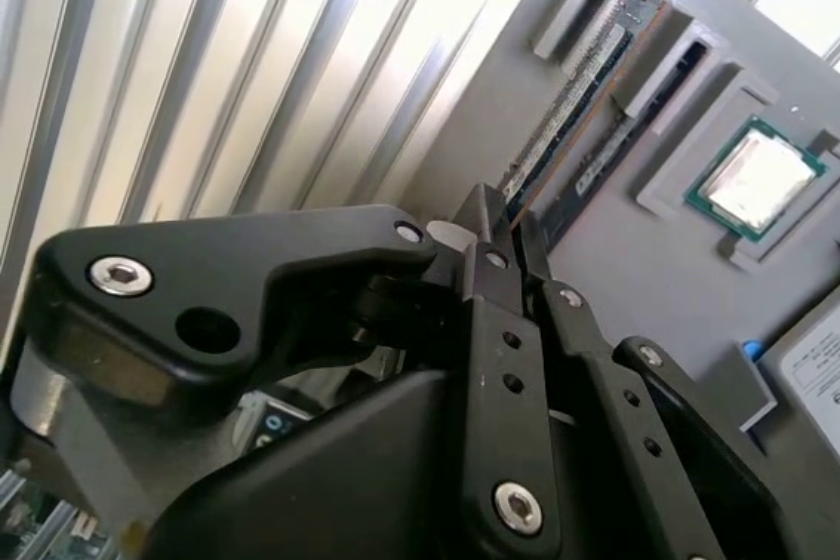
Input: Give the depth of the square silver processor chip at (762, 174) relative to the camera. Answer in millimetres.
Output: 212
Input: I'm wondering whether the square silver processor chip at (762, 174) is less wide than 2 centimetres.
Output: no
